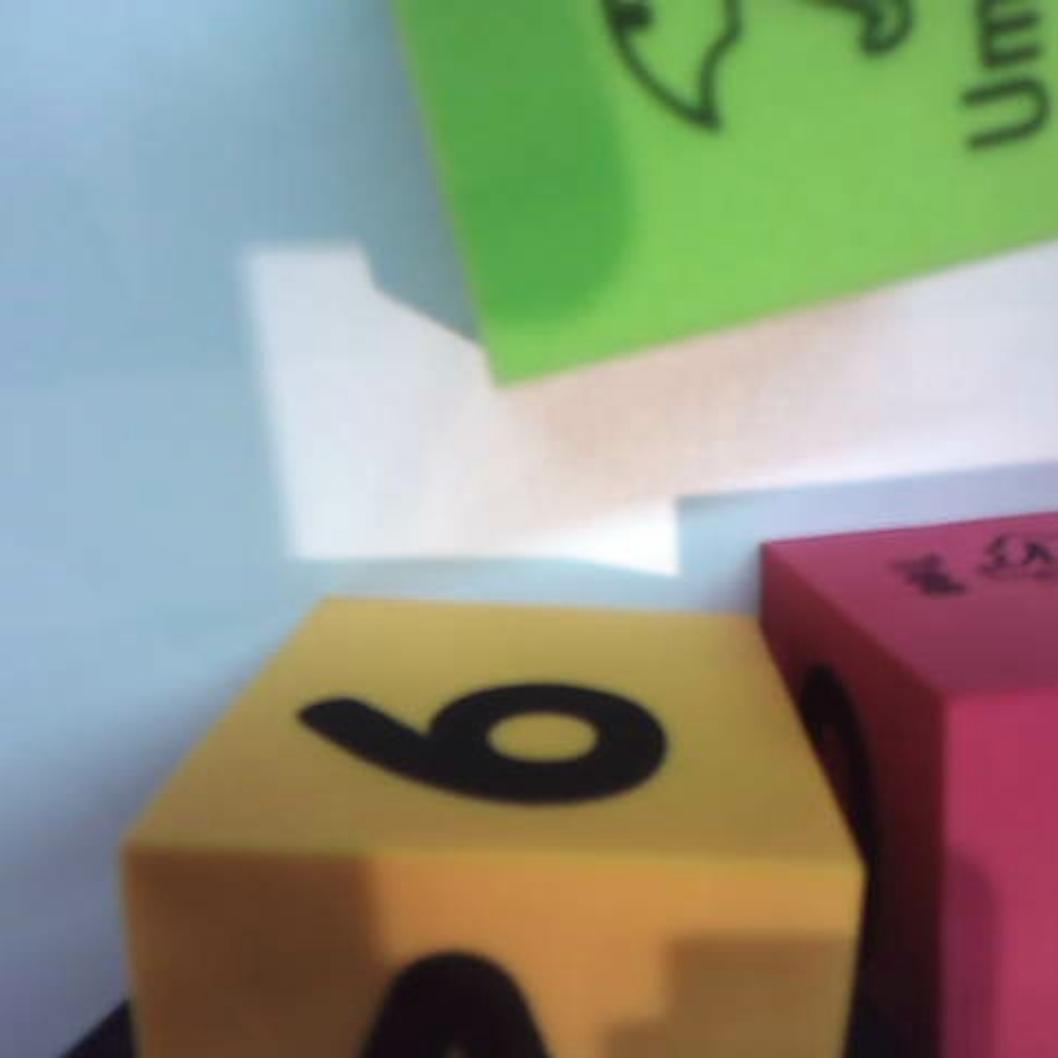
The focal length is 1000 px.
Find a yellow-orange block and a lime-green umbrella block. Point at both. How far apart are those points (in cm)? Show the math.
Yellow-orange block: at (519, 832), depth ≈ 7.0 cm
Lime-green umbrella block: at (666, 166), depth ≈ 6.3 cm
Gap across the image ≈ 4.5 cm
Depth gap = 7.0 - 6.3 = 0.7 cm
Straight-line distance = √(gap across the image² + depth gap²) = √(4.5² + 0.7²) = 4.6 cm
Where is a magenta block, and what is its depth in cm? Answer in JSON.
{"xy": [1052, 699], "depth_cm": 7.7}
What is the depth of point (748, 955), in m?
0.070
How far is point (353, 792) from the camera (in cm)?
7.3
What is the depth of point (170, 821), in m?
0.069
